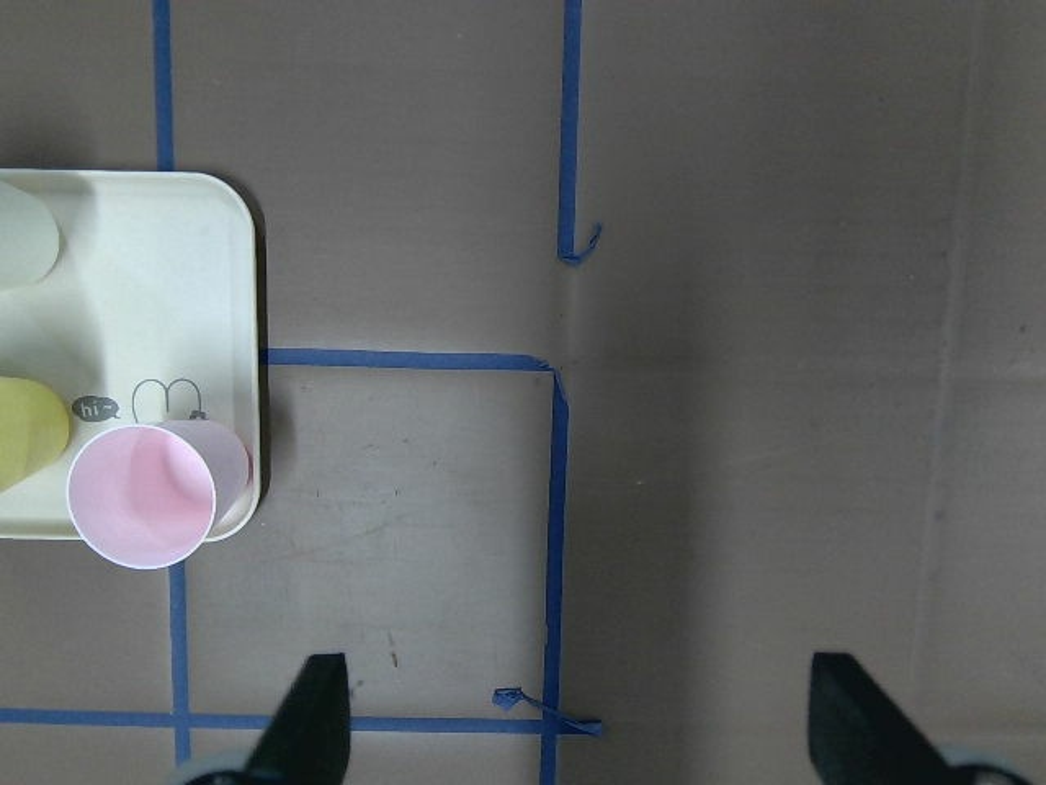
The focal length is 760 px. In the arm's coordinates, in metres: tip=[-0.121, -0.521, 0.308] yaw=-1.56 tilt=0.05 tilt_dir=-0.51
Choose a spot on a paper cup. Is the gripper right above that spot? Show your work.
Paper cup: pixel (151, 486)
Going straight down, the gripper lands at: (539, 450)
Error right in the picture ≈ -0.232 m
Error up in the picture ≈ -0.013 m
Picture right, in the arm's axes = (cos(yaw), sin(yaw)) = (cos(-1.56), sin(-1.56)) = (0.011, -1.000)
Picture up, in the arm's axes = (-sin(yaw), cos(yaw)) = (1.000, 0.011)
Move = error right · picture right + error up · picture up = -0.232 · (0.011, -1.000) + (-0.013) · (1.000, 0.011) = (-0.016, 0.232) m
Goal = tip + move = (-0.121, -0.521) + (-0.016, 0.232) = (-0.137, -0.289) m
Length of the move = √((-0.016)² + 0.232²) = 0.233 m
Lined up (within 0.02 m)? 0.233 ≥ 0.02, so no
